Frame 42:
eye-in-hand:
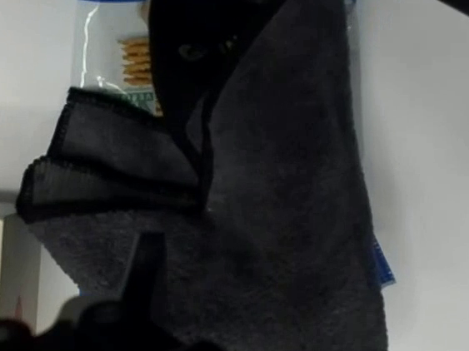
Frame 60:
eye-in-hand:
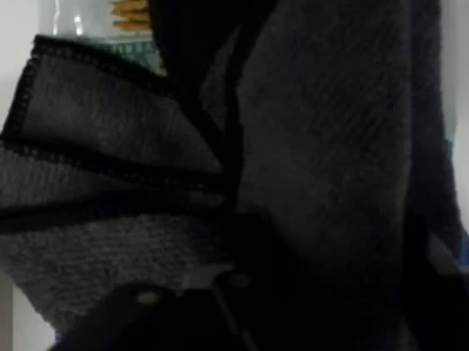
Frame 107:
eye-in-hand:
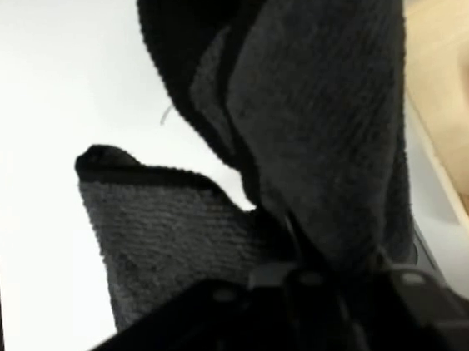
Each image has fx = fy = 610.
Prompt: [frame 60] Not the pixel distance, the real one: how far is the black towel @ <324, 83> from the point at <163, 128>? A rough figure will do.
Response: 6 cm

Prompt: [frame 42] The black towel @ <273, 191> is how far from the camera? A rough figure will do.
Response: 25 cm

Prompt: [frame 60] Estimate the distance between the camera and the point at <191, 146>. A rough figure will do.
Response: 19 cm

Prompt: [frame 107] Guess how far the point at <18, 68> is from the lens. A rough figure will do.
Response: 43 cm

